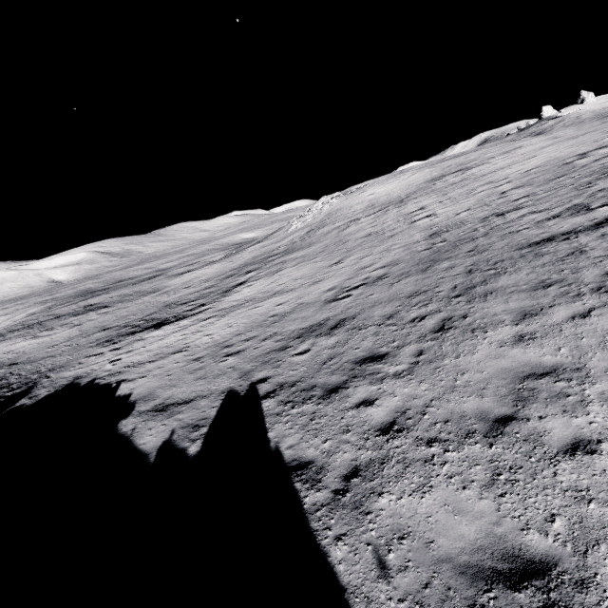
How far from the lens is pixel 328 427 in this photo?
7.49 meters

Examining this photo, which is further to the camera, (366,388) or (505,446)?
(366,388)

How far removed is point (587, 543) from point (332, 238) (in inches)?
1009

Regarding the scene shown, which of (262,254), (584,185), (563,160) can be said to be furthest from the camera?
(262,254)

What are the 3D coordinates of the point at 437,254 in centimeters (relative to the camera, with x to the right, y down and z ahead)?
(665, -248, 1514)

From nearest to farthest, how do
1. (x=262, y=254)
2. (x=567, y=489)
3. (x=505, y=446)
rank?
(x=567, y=489), (x=505, y=446), (x=262, y=254)

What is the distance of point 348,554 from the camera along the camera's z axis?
4828 mm

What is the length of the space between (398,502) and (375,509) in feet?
1.38

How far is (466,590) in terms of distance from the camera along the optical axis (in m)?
4.00

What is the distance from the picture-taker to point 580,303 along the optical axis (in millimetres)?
8125

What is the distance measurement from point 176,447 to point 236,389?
103 inches

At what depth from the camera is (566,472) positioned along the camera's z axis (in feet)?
15.8

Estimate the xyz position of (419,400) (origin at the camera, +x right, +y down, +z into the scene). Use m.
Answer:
(2.77, 2.31, 7.29)

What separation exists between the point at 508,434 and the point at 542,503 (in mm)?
1281

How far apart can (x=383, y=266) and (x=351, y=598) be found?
1430cm

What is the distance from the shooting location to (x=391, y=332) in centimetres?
1039

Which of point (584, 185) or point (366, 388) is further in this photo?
point (584, 185)

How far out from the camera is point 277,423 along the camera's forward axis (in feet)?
27.1

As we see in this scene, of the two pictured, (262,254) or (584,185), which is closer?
(584,185)

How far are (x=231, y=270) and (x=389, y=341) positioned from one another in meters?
27.4

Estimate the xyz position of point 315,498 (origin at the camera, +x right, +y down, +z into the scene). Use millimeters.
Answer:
(231, 3779, 5914)

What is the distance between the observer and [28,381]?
61.4ft

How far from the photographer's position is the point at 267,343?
1336 cm
